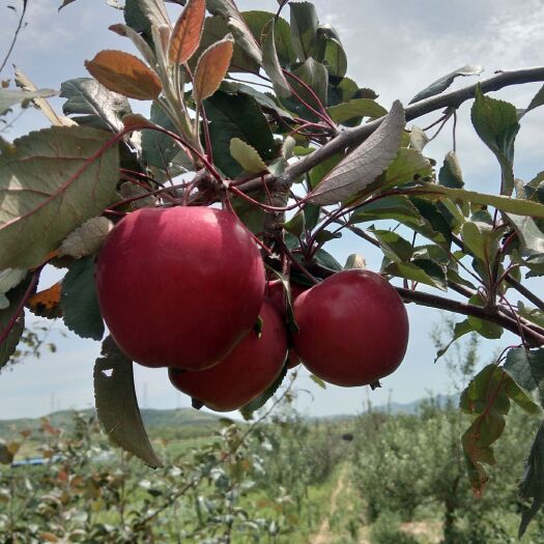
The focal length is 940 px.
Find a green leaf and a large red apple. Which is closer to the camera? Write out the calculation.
Green leaf: at (120, 403), depth ≈ 51.5 cm
Large red apple: at (179, 285), depth ≈ 43.5 cm
Compare the depths: 43.5 < 51.5
Answer: large red apple
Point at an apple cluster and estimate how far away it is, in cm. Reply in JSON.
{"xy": [236, 309], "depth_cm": 44.9}
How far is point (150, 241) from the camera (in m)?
0.438
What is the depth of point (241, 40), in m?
0.685
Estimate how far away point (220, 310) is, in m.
0.443
